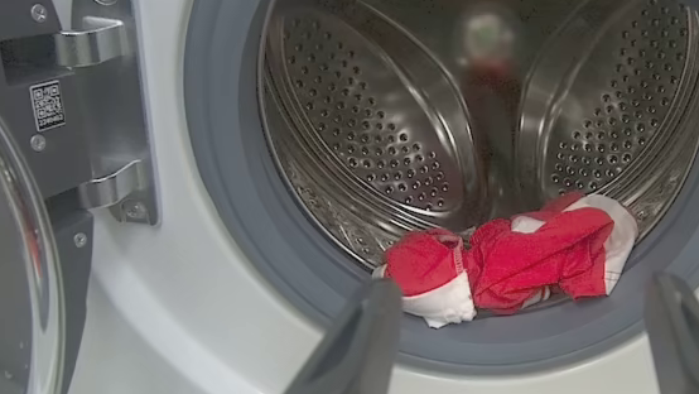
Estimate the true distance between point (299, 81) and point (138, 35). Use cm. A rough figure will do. 39cm
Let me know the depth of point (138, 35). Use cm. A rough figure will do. 35cm
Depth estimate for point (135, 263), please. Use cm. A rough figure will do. 41cm
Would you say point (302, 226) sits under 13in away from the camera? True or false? False
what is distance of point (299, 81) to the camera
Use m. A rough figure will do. 0.74m
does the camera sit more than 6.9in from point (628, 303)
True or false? True
